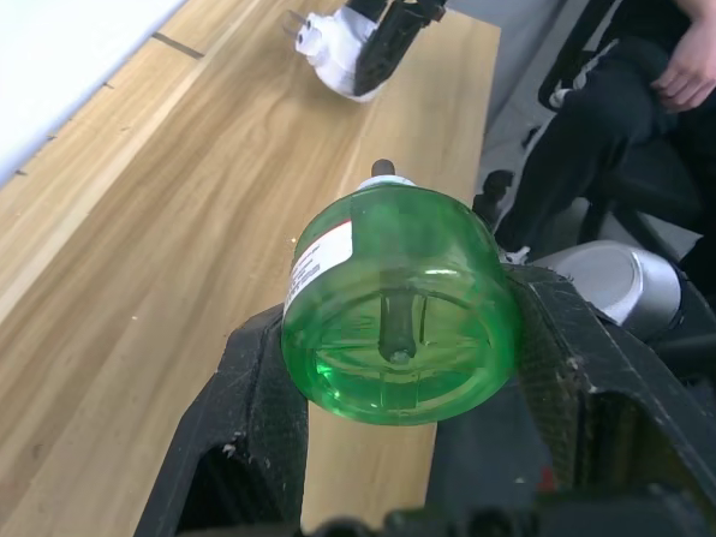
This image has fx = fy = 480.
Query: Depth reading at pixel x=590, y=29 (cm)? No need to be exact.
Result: 91 centimetres.
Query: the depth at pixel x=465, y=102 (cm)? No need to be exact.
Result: 46 centimetres.
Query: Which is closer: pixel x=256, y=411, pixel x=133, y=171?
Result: Pixel x=256, y=411.
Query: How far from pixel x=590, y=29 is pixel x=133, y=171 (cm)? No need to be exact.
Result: 94 centimetres.
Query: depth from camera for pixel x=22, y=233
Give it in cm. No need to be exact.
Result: 26 centimetres.
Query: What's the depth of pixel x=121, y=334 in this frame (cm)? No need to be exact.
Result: 25 centimetres.
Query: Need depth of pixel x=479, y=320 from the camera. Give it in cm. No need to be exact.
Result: 8 centimetres.
